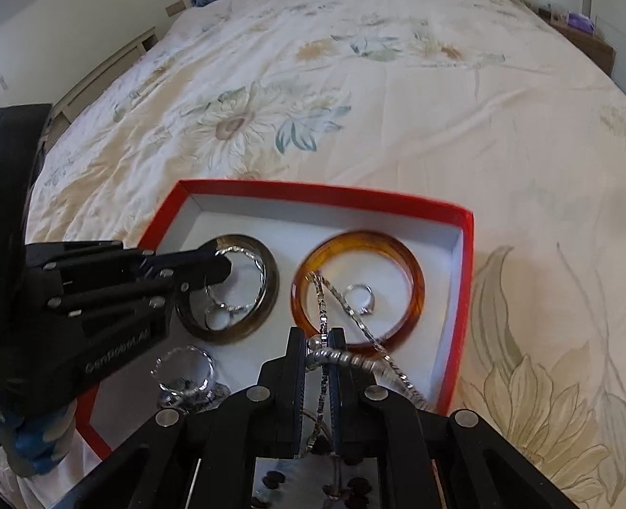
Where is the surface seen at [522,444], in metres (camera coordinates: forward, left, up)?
(0.097, -0.107, -0.097)

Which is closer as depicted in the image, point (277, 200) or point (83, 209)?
point (277, 200)

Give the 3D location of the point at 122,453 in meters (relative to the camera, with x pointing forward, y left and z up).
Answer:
(0.044, 0.043, -0.044)

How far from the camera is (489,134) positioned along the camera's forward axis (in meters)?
0.194

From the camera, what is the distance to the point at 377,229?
17.3 centimetres

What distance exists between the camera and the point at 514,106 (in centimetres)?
20.3

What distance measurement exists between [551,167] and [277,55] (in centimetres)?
41.8

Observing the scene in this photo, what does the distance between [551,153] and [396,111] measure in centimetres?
14.2

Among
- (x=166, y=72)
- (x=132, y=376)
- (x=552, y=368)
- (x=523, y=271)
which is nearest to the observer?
(x=552, y=368)

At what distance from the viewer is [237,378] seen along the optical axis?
15.7cm

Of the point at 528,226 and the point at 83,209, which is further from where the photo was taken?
the point at 83,209

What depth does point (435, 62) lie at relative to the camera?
0.280 m

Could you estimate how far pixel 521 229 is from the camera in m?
0.152

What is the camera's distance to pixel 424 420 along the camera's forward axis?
0.066 meters

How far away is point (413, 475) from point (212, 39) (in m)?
0.937

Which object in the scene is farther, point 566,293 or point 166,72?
point 166,72

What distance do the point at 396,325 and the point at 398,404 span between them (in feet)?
0.257

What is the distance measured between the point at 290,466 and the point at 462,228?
0.506 feet

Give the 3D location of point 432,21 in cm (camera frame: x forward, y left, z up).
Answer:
(39.0, -22.2, 44.1)

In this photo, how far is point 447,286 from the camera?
0.497 feet

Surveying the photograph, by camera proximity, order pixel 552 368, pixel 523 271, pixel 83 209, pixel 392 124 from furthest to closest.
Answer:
pixel 83 209, pixel 392 124, pixel 523 271, pixel 552 368

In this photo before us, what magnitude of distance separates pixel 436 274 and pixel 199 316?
15.1cm

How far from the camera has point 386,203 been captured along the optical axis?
15.7 cm
